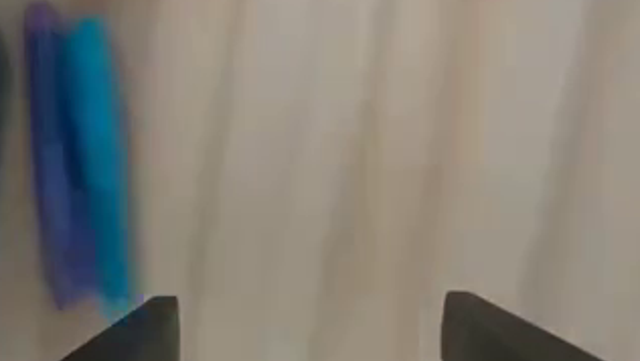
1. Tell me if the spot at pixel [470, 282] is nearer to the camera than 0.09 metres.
No
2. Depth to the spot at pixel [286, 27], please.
About 0.197 metres
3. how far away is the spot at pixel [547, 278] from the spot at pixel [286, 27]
About 0.105 metres
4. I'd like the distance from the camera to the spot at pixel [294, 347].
About 0.201 metres
